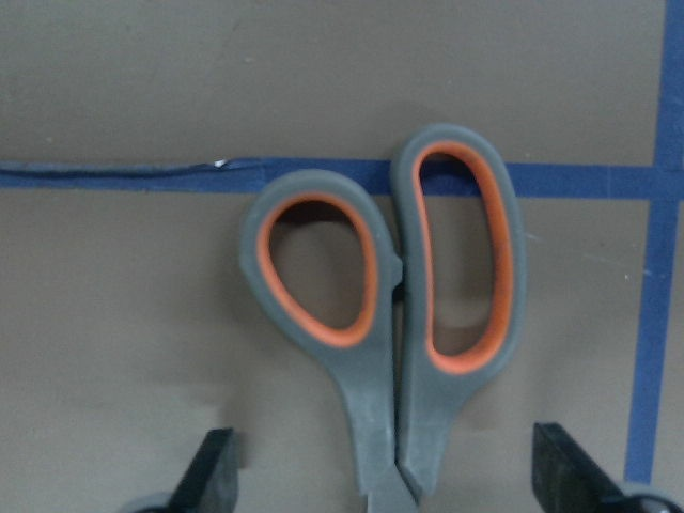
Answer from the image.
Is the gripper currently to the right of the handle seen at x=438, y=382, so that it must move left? no
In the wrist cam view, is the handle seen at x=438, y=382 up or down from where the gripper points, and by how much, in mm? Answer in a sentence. The gripper's vertical error to the handle seen at x=438, y=382, expressed in its own frame, is 25 mm up.
